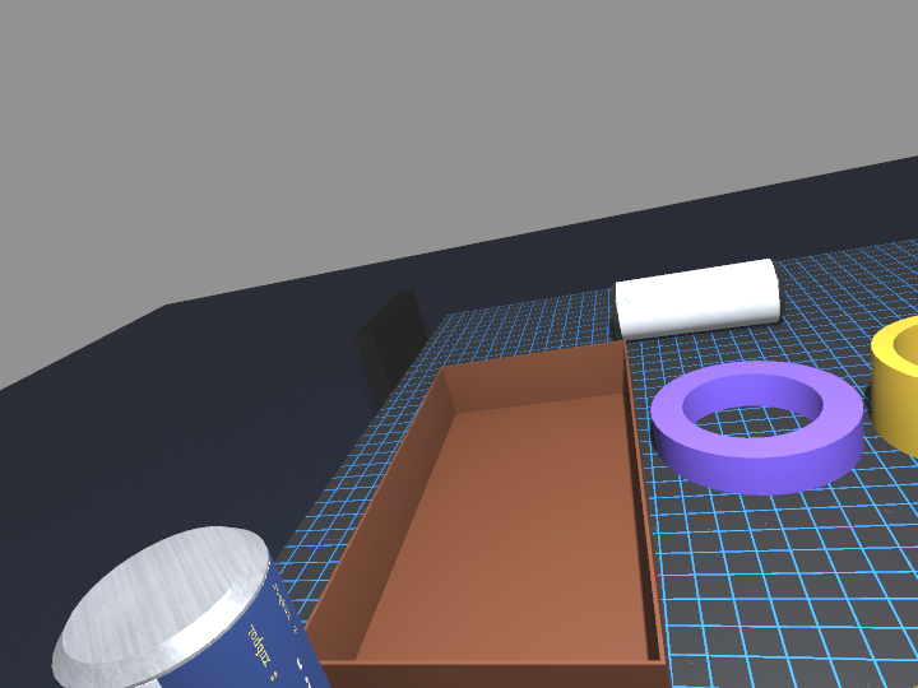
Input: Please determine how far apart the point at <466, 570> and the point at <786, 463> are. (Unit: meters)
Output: 0.18
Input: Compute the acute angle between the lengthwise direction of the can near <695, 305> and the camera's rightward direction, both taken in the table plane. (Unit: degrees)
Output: 15
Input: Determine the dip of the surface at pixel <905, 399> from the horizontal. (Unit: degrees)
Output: 90
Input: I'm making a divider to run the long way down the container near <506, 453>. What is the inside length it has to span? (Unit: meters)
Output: 0.27
